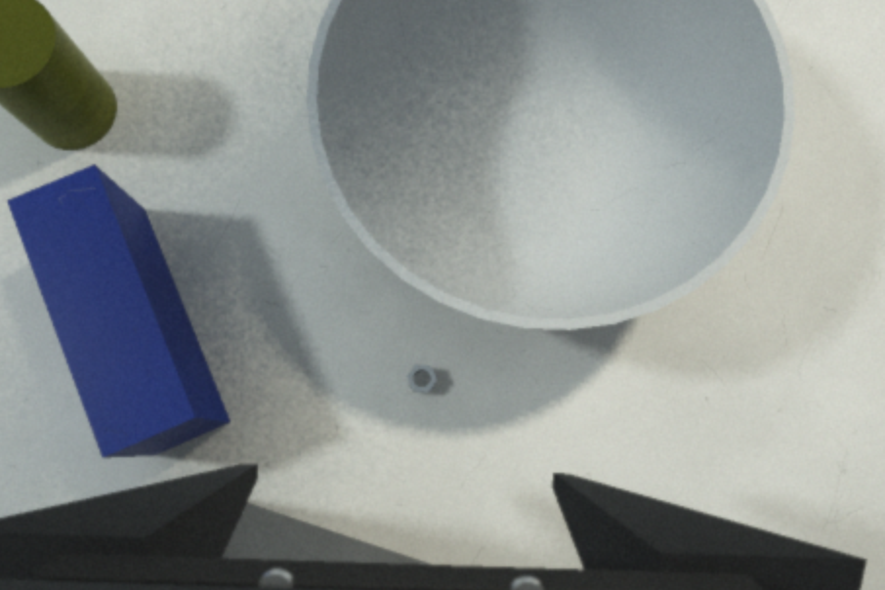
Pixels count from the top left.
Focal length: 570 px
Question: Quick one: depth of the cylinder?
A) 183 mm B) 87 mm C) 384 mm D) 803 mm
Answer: A

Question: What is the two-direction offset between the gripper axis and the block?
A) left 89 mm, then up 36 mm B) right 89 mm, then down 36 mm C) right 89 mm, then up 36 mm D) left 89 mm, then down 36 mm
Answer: A

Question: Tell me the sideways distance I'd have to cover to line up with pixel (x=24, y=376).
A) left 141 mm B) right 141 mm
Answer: A

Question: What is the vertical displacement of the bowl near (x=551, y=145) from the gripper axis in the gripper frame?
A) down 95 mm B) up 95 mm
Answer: B

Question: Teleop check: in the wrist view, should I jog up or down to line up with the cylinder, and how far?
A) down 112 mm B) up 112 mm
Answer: B

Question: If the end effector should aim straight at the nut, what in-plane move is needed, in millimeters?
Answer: Right 7 mm, then up 14 mm

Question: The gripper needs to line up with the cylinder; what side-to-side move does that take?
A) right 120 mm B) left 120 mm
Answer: B

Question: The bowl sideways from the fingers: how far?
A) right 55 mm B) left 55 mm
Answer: A

